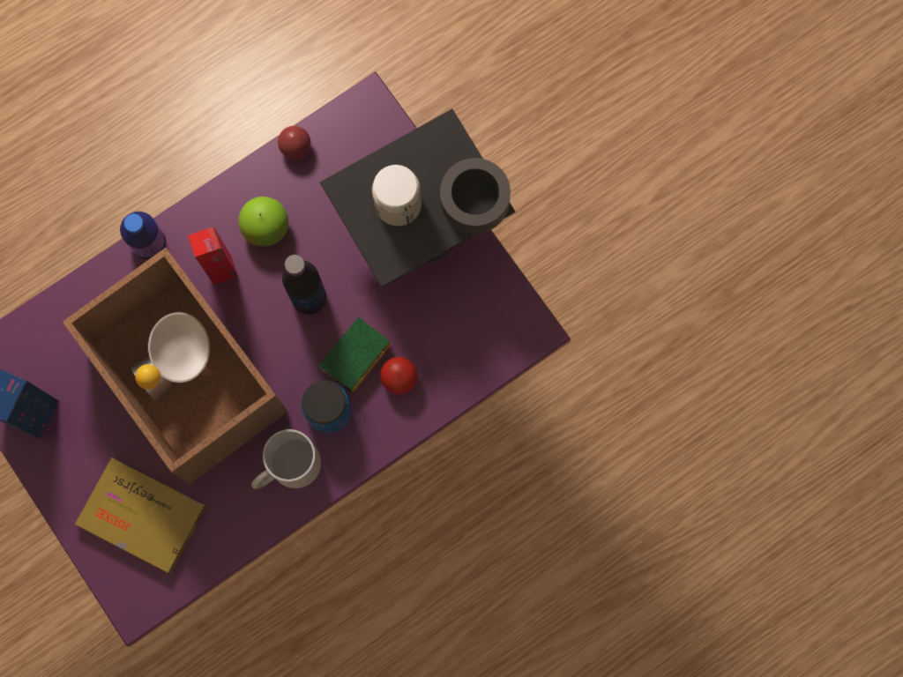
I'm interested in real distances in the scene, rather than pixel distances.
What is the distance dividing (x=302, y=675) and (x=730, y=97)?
1.56 metres

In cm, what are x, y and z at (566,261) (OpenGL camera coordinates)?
(25.0, 16.8, -340.3)

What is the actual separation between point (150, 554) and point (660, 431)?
122.7cm

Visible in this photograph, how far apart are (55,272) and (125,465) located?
962 mm

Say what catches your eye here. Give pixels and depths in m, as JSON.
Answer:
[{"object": "sponge", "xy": [354, 354], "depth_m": 2.598}]

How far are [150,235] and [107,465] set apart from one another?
0.39 metres

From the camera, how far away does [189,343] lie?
2.57 metres

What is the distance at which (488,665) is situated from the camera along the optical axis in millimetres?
3234

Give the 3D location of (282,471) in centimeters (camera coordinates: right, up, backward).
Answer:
(-28.0, -22.0, -259.2)

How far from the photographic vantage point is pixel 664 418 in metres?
3.33

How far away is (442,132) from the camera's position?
2543 mm

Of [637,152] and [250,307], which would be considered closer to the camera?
[250,307]

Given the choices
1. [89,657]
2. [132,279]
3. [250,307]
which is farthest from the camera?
[89,657]

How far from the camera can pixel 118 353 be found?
2.63m

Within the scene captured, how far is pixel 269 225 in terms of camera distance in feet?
8.54

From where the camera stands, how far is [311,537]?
3.29 metres

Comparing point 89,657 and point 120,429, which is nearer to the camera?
point 120,429

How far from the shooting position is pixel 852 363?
3353 millimetres
